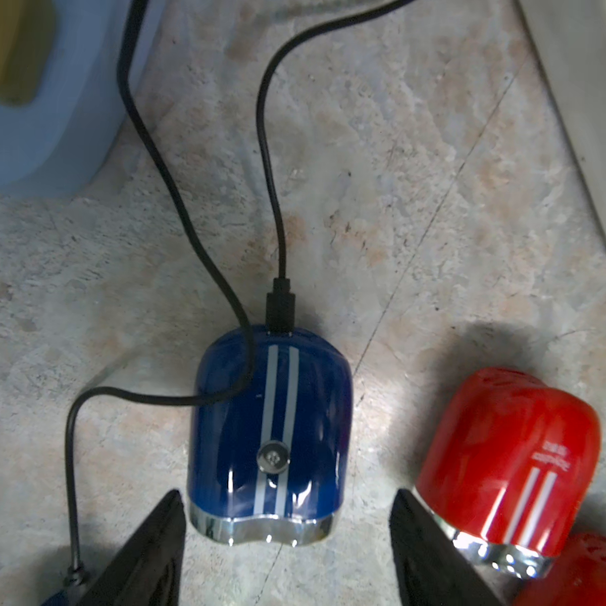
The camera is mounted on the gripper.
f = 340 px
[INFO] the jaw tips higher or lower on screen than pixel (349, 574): higher
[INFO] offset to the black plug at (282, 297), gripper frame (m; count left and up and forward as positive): [0.002, 0.039, 0.042]
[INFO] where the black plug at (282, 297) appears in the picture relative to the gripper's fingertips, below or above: above
